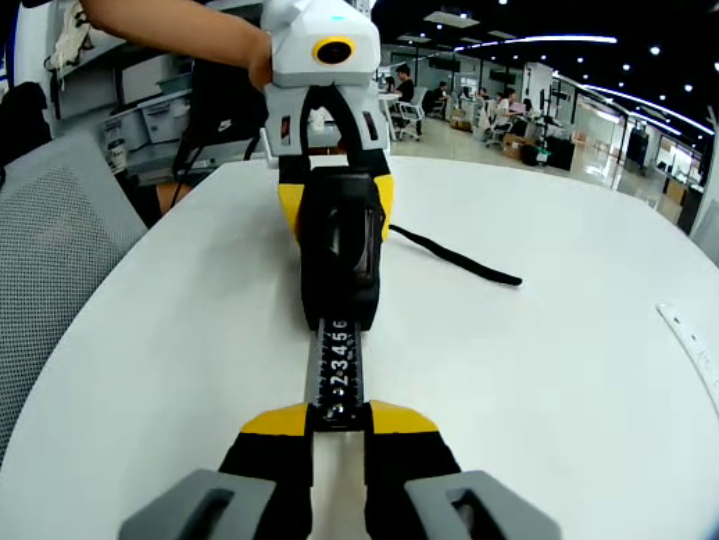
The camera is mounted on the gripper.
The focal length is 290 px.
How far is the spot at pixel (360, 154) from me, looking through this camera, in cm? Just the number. 20.5
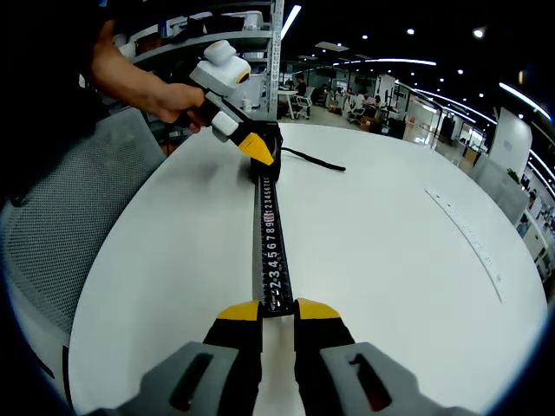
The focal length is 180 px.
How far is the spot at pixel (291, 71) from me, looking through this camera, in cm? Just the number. 460.0
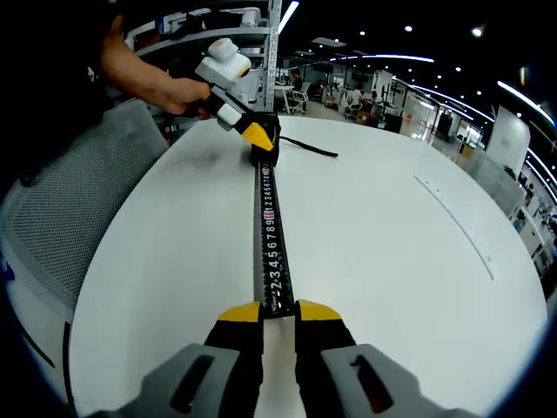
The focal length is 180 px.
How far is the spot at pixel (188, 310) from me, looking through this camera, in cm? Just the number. 12.1
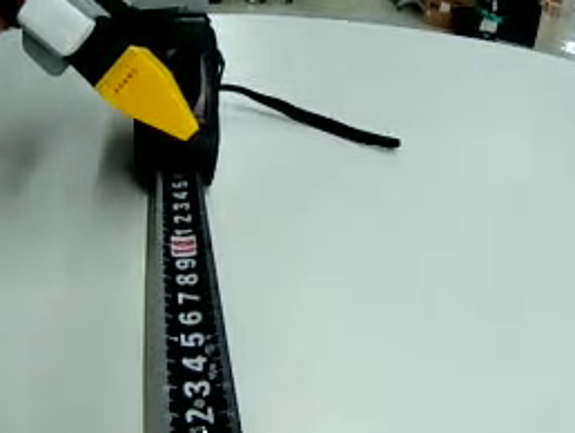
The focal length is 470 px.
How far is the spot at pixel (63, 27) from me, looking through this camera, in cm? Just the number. 17.4
